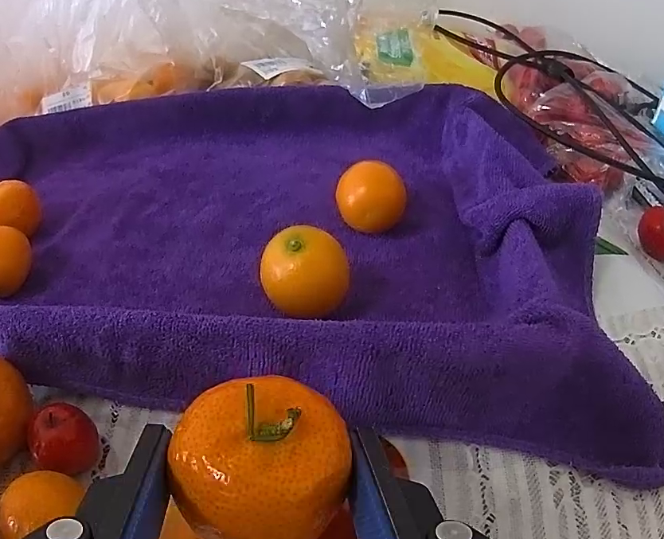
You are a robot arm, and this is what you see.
**Question:** From this vantage point, how far off is the purple towel at (169, 330)?
A) 5.5 inches B) 3.6 inches C) 8.4 inches
**Answer:** A)

**Question:** Has the small red fruit at (63, 435) got more than 8 inches of space between it and the camera?
A) No B) Yes
**Answer:** A)

**Question:** Could you check which is nearer to the camera, the stemmed orange at (261, 462) or point (501, 1)?
A) the stemmed orange at (261, 462) B) point (501, 1)
**Answer:** A)

**Question:** Can you see whether point (418, 165) or point (346, 272) is farther from the camera?
A) point (418, 165) B) point (346, 272)
**Answer:** A)

**Question:** Camera-to-point (615, 44) range?
A) 9.2 inches B) 15.7 inches
**Answer:** B)

**Question:** Of point (300, 208) and point (291, 397), is the latter farther from the camera?
A) Yes B) No
**Answer:** B)

**Question:** Tell me the distance between the purple towel at (169, 330) and the stemmed orange at (261, 462).
A) 1.5 inches B) 2.4 inches
**Answer:** B)

**Question:** Give me the range from the camera to point (102, 412).
A) 29.7 inches B) 65.2 inches C) 6.1 inches D) 13.5 inches
**Answer:** C)

